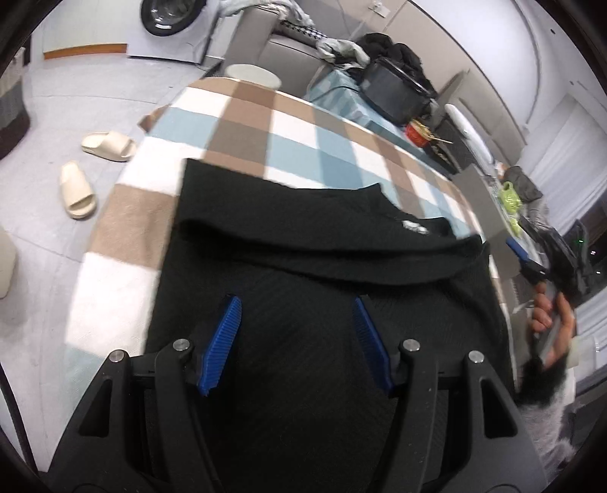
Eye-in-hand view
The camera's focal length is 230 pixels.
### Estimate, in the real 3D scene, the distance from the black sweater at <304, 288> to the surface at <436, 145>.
roughly 118.5 centimetres

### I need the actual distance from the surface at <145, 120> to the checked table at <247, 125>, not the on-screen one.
roughly 27.4 centimetres

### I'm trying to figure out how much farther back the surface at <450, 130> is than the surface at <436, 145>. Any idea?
roughly 109.2 centimetres

